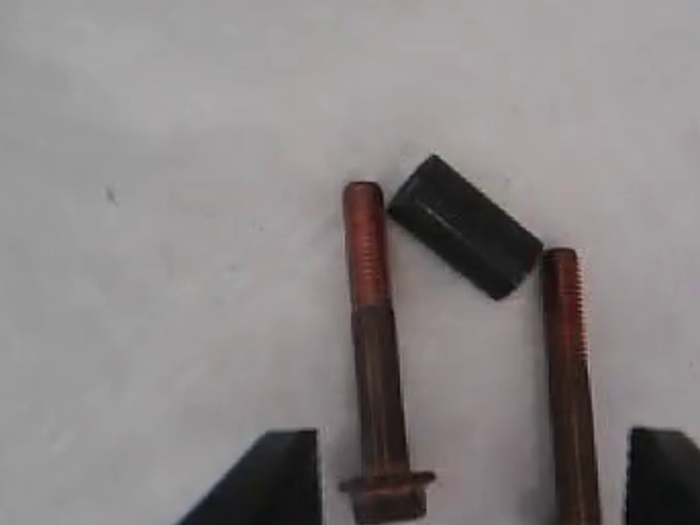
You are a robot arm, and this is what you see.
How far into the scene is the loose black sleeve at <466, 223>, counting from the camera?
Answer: 9 inches
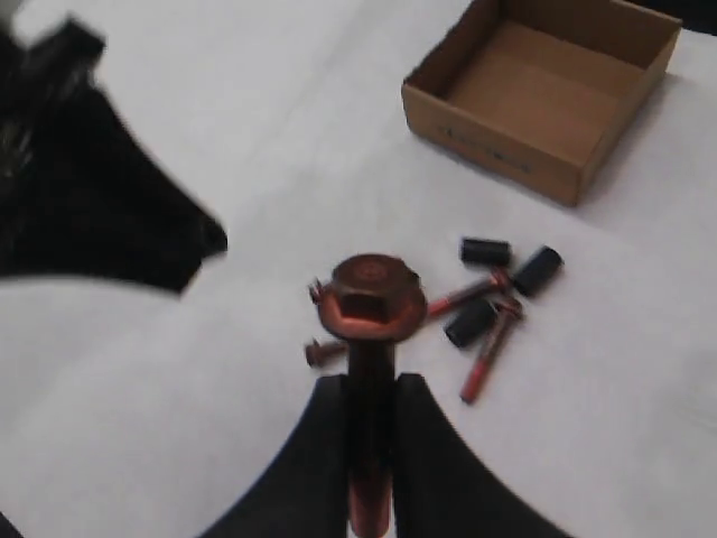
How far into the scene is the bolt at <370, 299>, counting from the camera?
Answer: 3 inches
